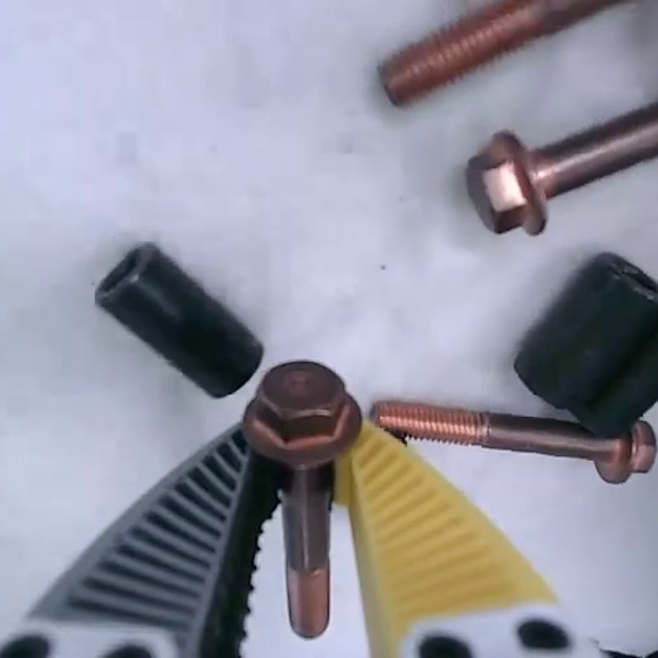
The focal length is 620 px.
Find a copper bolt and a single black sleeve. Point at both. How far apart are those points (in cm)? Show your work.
Copper bolt: at (302, 407), depth ≈ 10.7 cm
Single black sleeve: at (180, 317), depth ≈ 12.5 cm
Difference in the image plane ≈ 3.0 cm
Depth difference = 12.5 - 10.7 = 1.8 cm
Straight-line distance = √(difference in the image plane² + depth difference²) = √(3.0² + 1.8²) = 3.5 cm
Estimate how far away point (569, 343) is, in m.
0.133
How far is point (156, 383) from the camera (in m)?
0.151
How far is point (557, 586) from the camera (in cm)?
20.9
